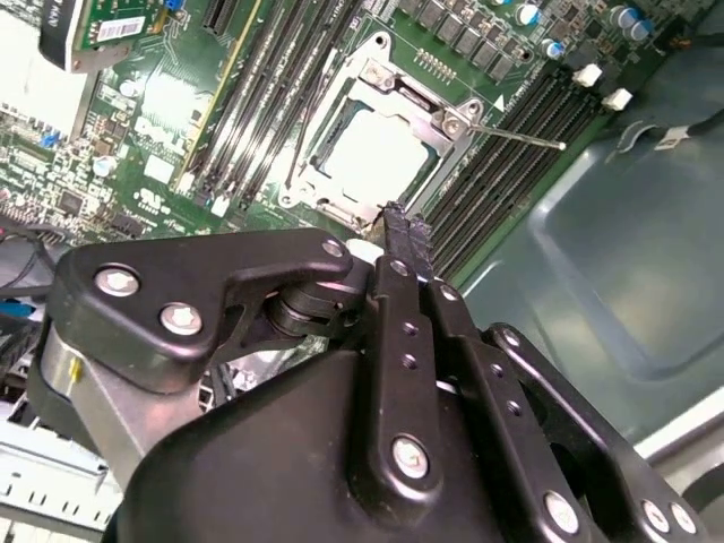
Between the spot at (x=66, y=80) and the spot at (x=95, y=515), which is nearer the lens?
the spot at (x=66, y=80)
For this image, is the spot at (x=339, y=312) less than 2 in away from the camera? Write 1 for yes and 0 for no.
0
Give the depth of the spot at (x=205, y=311) relative to the camera.
2.9 in
Depth estimate for the spot at (x=240, y=88), please.
8.5 in
I'd like the distance from the camera to the spot at (x=42, y=224).
10.1 in
The spot at (x=638, y=118) closer than 20 in to the lens? Write 1 for yes and 0 for no.
1
